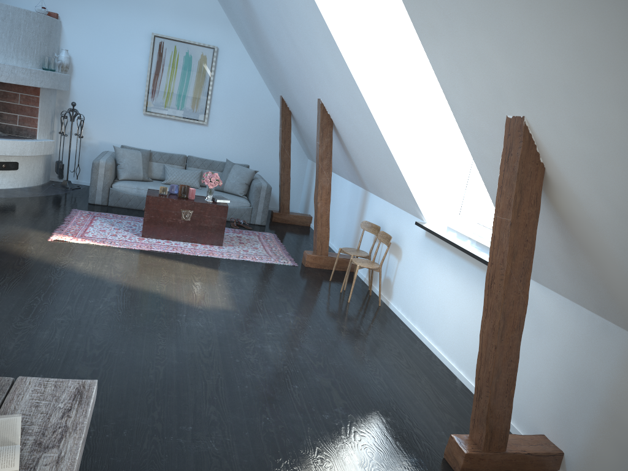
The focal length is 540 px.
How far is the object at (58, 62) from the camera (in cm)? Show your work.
Edges: (58, 55), (58, 72)
Actual size ≈ 24.1 cm
Size in the image = 72 − 55 = 17 px
Depth = focal length × actual size / size in the image = 540 × 24.1 / 17 = 765.5 cm
